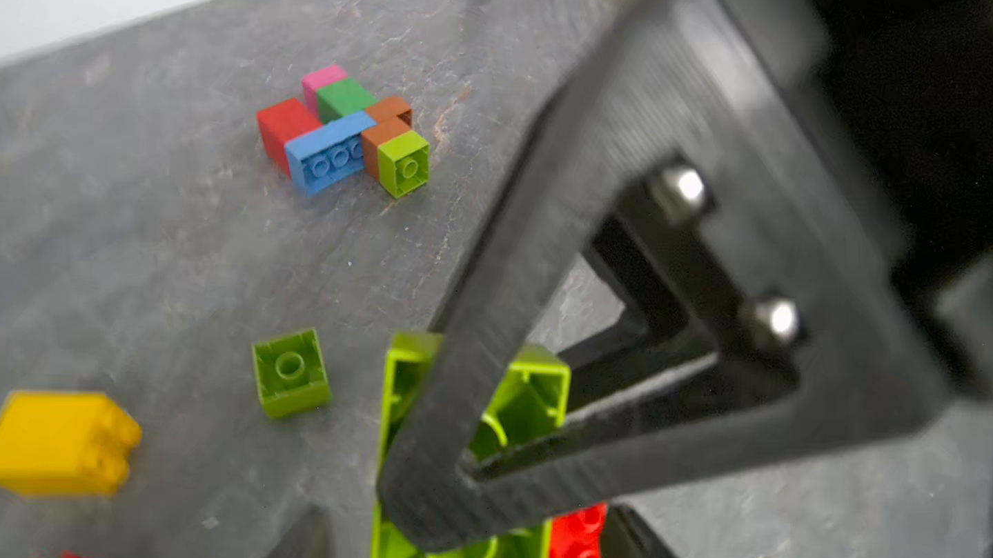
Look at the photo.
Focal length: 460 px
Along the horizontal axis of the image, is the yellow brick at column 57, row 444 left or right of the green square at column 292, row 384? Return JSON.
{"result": "left"}
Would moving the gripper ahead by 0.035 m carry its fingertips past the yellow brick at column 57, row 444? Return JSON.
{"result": false}
